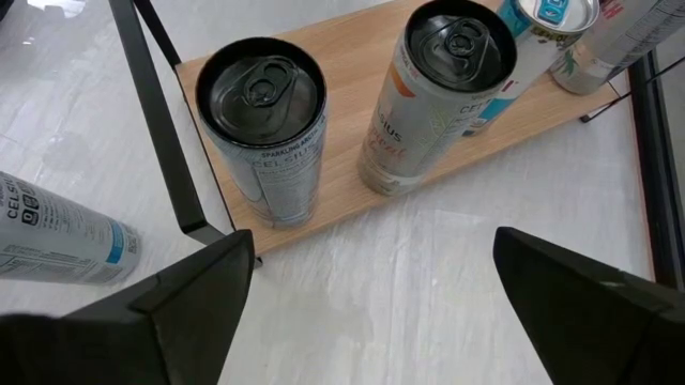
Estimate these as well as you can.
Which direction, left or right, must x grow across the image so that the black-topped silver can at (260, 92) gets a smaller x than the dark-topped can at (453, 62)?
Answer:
Right.
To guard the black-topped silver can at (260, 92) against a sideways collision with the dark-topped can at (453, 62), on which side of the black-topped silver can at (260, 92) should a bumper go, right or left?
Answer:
Right.
